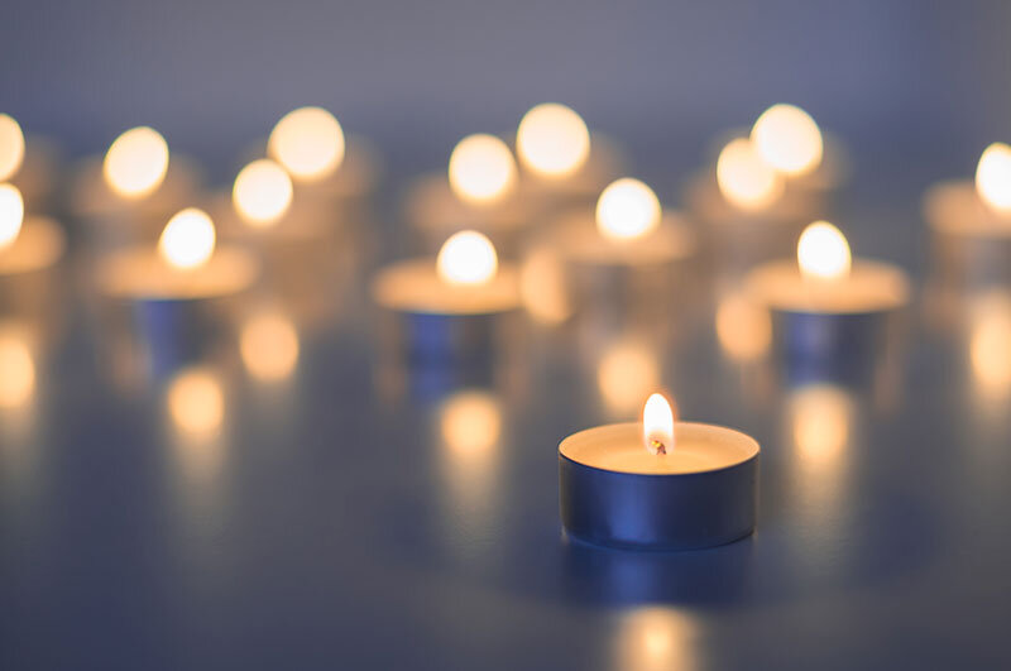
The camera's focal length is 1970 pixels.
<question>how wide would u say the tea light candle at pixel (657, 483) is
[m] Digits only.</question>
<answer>0.038</answer>
